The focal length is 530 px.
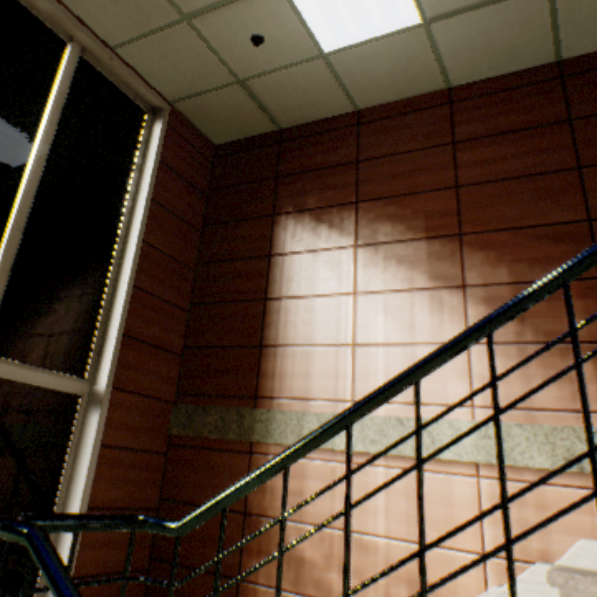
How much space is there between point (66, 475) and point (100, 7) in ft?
14.1

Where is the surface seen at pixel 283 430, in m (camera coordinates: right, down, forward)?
(-0.17, 1.18, 5.19)

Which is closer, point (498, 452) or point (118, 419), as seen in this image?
point (498, 452)

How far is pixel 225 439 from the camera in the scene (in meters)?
5.46

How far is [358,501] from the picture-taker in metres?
2.15

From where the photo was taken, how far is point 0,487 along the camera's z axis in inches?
165

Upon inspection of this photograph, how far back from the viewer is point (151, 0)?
175 inches

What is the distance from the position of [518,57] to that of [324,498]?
14.5 feet

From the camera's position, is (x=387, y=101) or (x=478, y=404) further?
(x=387, y=101)

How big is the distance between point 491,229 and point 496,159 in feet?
2.34

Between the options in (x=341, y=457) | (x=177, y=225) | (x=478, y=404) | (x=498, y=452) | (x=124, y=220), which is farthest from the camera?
(x=177, y=225)

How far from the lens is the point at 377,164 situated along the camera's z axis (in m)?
5.61

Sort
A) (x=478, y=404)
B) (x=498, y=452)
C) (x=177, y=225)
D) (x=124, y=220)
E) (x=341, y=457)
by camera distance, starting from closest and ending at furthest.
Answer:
(x=498, y=452), (x=478, y=404), (x=341, y=457), (x=124, y=220), (x=177, y=225)

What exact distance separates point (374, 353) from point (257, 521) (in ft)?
5.98

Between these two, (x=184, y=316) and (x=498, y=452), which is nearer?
(x=498, y=452)

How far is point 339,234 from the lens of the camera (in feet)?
18.3

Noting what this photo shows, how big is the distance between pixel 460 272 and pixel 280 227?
2.00m

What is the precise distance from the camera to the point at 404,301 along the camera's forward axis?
5.07 meters

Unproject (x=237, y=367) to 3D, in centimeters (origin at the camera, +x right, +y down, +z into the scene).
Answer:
(-66, 68, 564)

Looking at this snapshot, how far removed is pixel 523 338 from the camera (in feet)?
15.0

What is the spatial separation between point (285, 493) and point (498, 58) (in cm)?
461

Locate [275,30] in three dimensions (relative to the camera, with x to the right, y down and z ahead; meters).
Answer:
(-0.22, -2.59, 4.76)

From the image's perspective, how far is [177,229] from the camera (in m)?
5.99
